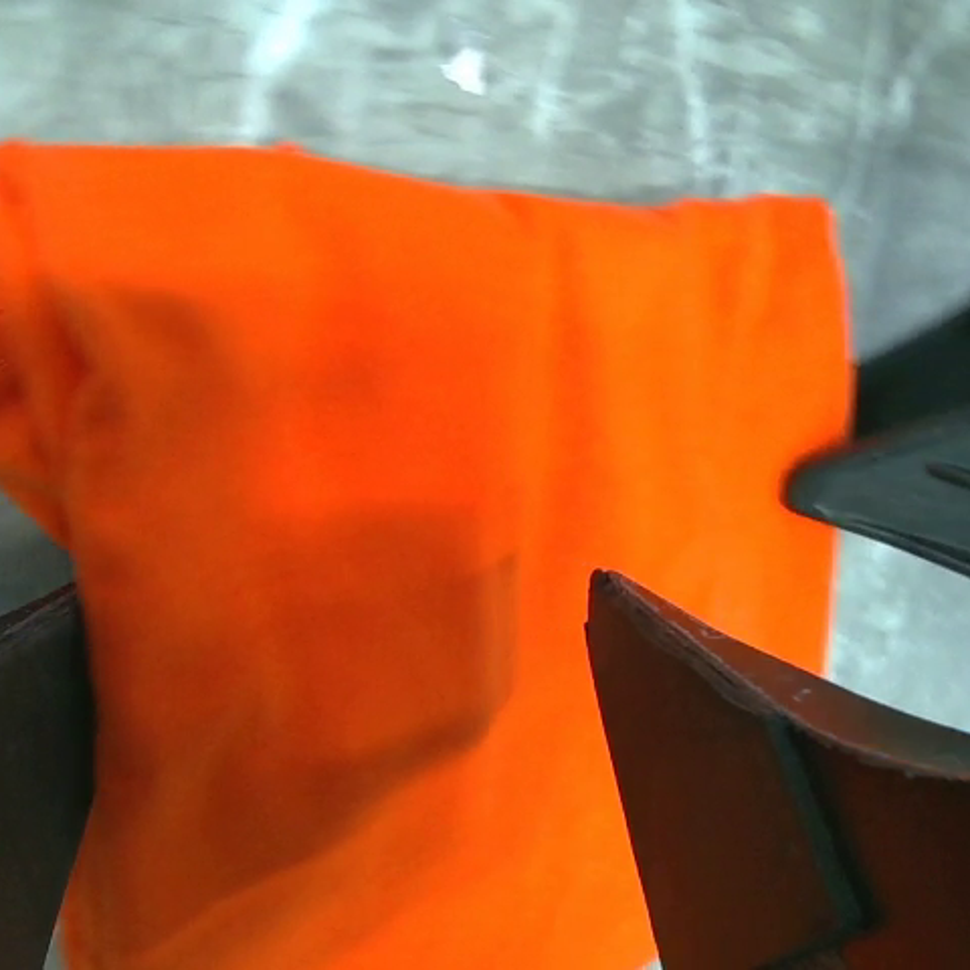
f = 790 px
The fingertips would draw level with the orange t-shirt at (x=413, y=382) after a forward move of 3 cm.
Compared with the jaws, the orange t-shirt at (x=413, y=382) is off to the right.
